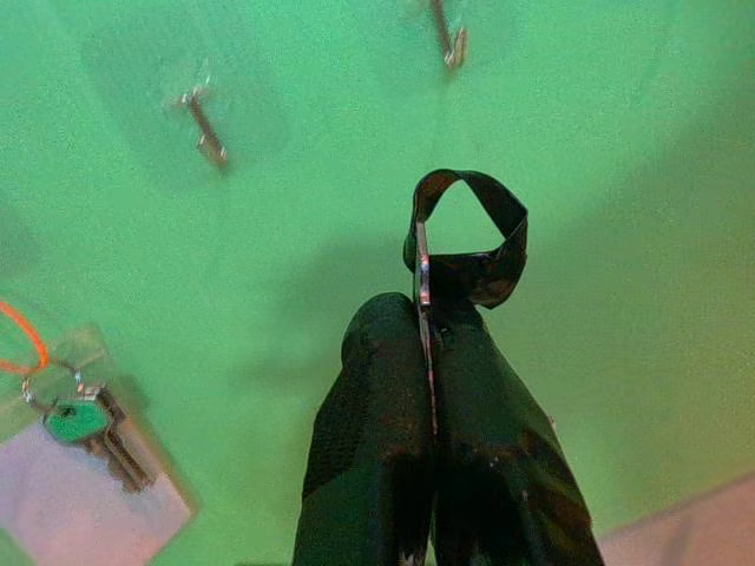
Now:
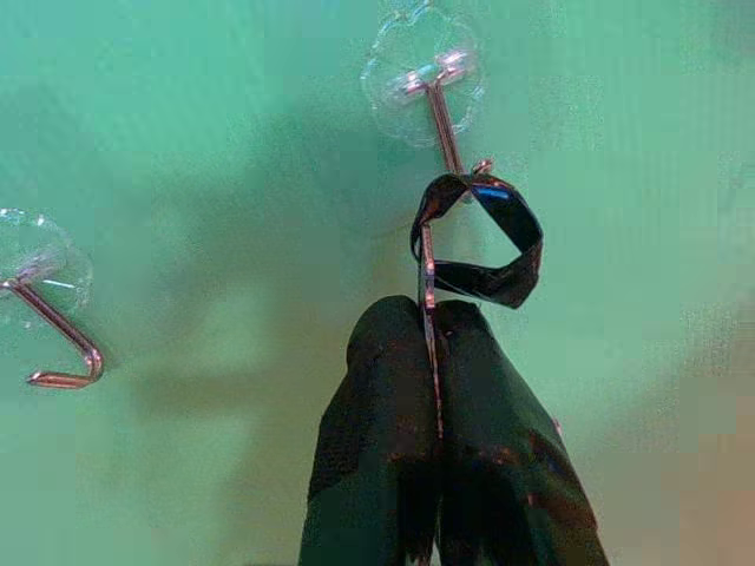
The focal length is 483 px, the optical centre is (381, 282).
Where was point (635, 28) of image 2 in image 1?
out of view
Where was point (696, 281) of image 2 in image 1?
[632, 145]
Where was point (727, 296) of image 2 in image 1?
[658, 163]
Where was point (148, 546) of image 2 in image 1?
[220, 311]
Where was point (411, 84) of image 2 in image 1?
out of view
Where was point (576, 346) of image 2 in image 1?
[543, 185]
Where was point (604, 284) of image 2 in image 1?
[563, 134]
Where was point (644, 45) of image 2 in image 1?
out of view
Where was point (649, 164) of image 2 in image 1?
[591, 41]
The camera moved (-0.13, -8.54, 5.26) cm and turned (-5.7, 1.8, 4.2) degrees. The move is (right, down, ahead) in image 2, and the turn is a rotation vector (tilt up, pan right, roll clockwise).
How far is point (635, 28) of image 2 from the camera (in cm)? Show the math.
In image 1: out of view, so can't triangulate
Estimated depth ≈ 10.5 cm
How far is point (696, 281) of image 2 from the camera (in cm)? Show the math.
In image 1: (632, 145)
Lens distortion: small
With the camera's turn undone = (632, 145) rotated by (5.7, -1.8, -4.2) degrees = (609, 76)
Parallax in y = 76 − 281 = -205 px
Pixels from centre = 76 − 282 = -206 px
Depth = (focal length × move down − pixels from centre × move ahead) ÷ parallax = (483 × (-8.54) − (-206) × 5.26) ÷ (-205) = (-4124.82 − (-1083.56)) ÷ (-205) = -3041.26 ÷ (-205) = 14.8 cm
